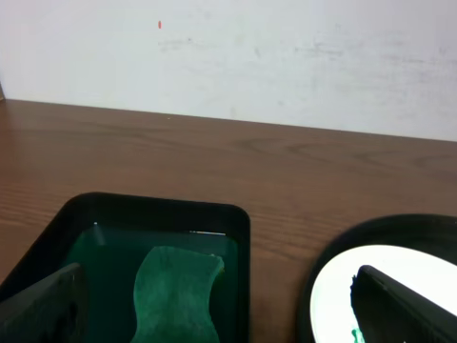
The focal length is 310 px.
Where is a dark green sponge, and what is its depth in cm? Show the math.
Pixel: (177, 272)
Edges: (133, 294), (208, 297)
Apparent size = √((208 - 133)² + (297 - 294)²) = 75 px
Actual size ≈ 6.0 cm
Distance = focal length × actual size / apparent size = 310 × 6.0 / 75 = 24.8 cm
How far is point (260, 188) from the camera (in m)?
0.424
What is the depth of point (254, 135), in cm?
55.9
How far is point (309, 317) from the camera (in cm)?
23.8
